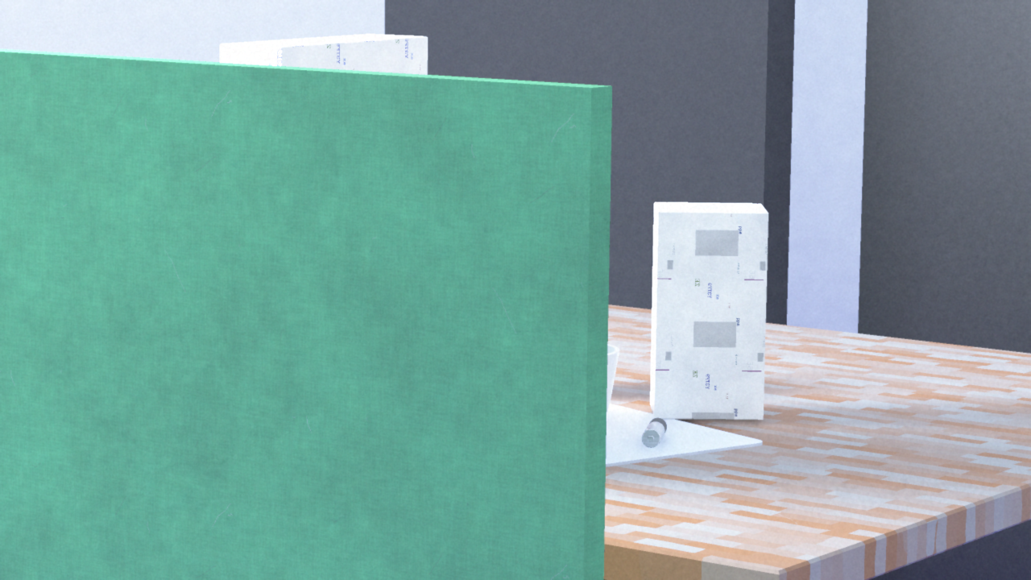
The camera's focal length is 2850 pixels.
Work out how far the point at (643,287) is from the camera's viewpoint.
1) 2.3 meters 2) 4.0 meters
2

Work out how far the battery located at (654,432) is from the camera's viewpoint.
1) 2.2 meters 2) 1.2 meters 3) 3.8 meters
1

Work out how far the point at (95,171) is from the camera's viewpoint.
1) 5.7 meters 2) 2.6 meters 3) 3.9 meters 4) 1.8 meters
4

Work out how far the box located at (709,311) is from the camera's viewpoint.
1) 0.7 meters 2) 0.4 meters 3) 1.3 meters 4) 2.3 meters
4

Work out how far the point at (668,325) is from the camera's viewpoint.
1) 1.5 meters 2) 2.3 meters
2

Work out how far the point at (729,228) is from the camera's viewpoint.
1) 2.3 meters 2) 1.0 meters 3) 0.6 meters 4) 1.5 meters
1

